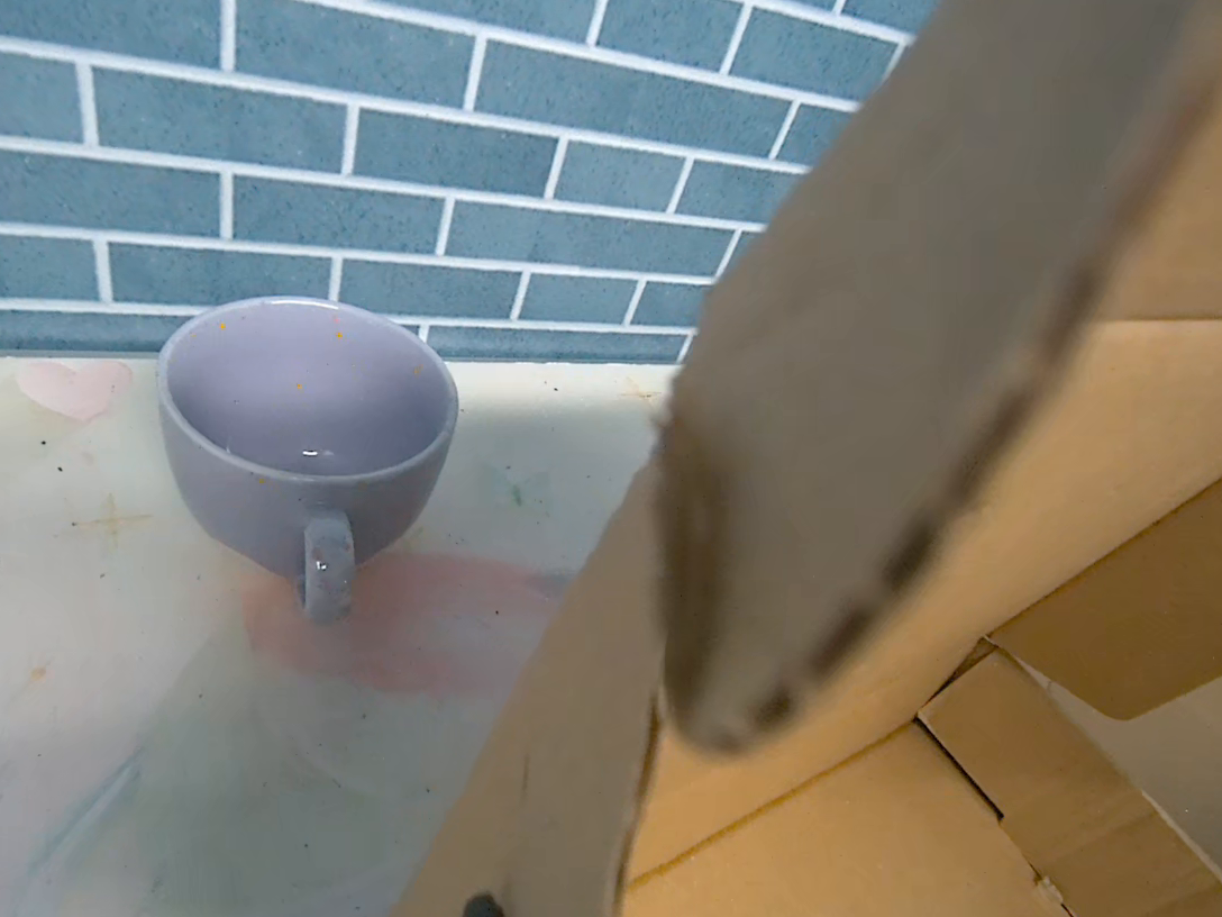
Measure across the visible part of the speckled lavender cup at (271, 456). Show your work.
Physical size ≈ 12.4 cm
Endpoints: (211, 535), (379, 316)
Apparent size = √((379 − 211)² + (535 − 316)²) = 276 px
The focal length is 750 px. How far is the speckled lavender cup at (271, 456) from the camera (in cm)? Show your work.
Distance = focal length × physical size / apparent size = 750 × 12.4 / 276 = 33.7 cm
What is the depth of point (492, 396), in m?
0.470
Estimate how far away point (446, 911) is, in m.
0.109
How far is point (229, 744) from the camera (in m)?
0.275
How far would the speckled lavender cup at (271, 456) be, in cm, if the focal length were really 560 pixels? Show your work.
Distance = focal length × physical size / apparent size = 560 × 12.4 / 276 = 25.2 cm
